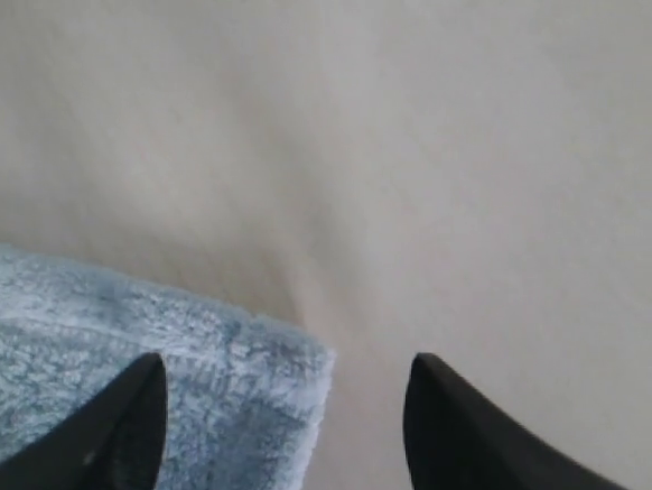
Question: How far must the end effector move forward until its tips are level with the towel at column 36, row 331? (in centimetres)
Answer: Approximately 0.7 centimetres

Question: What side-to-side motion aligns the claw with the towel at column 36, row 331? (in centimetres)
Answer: Left 5.5 centimetres

